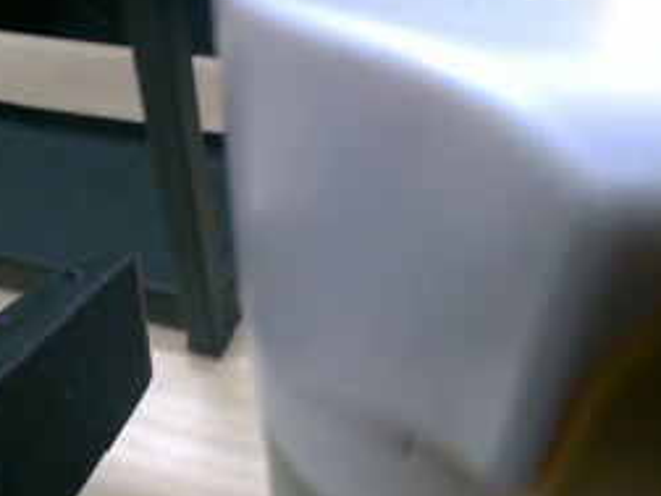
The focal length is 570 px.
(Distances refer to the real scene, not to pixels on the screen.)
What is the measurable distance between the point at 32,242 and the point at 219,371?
0.107 meters

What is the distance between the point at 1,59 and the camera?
35.0cm

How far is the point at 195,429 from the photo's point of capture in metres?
0.167

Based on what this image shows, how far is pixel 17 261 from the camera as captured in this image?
22.6cm

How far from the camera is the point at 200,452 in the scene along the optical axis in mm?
161

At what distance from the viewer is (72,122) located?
1.021ft

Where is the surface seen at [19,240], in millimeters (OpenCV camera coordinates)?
(-124, -3, 237)

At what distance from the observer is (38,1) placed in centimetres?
130.6

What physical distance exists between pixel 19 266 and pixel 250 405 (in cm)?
11.4

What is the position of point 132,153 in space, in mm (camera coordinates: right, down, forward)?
(-97, -47, 287)

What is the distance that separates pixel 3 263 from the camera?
22.6 cm

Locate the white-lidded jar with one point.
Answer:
[546, 242]

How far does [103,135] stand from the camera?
0.300 meters
